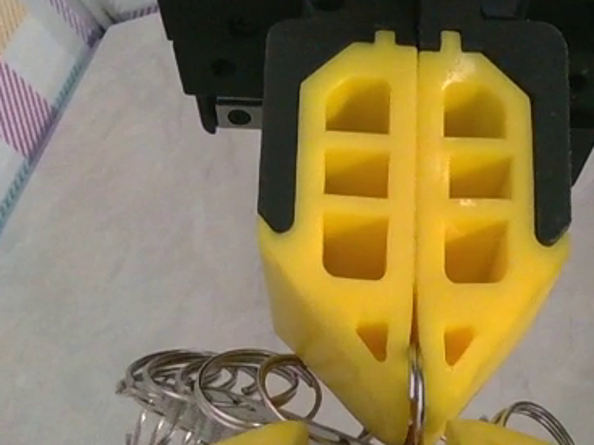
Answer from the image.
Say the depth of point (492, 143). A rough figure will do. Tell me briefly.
Point (492, 143) sits 10 cm from the camera.
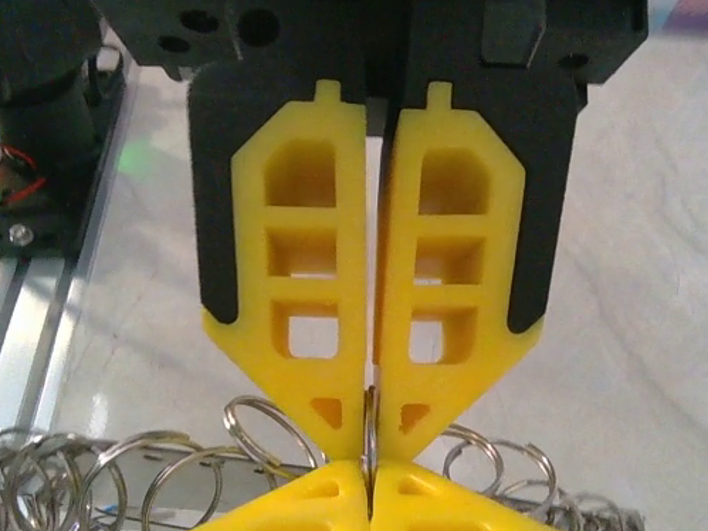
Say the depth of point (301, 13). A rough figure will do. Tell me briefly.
Point (301, 13) sits 8 cm from the camera.
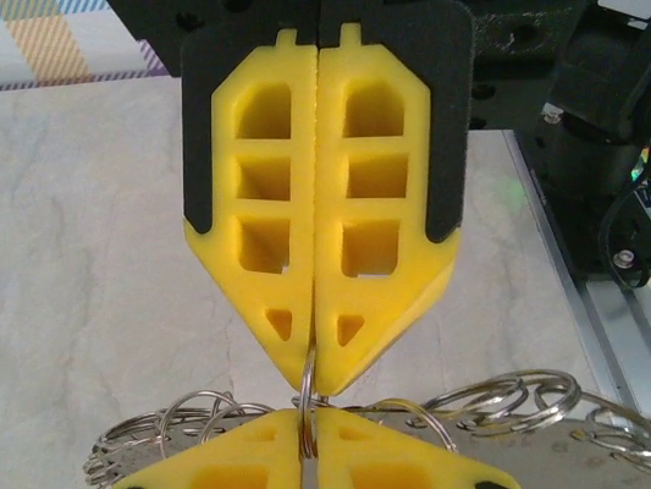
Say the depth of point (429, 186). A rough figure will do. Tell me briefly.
Point (429, 186) sits 8 cm from the camera.
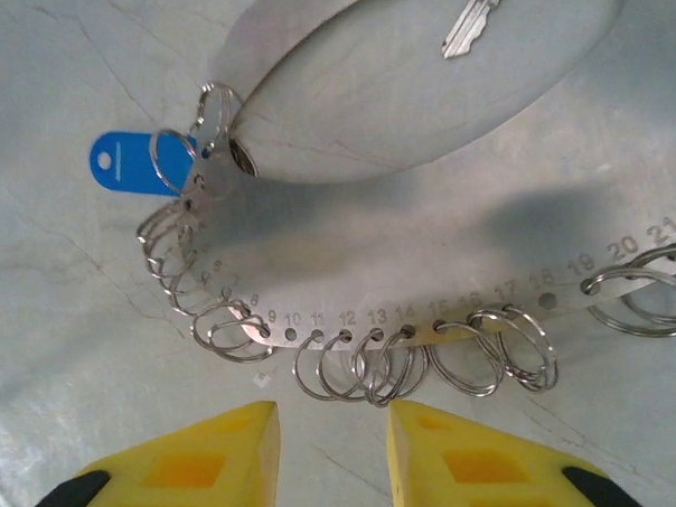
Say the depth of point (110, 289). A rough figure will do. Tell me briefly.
Point (110, 289) sits 18 cm from the camera.
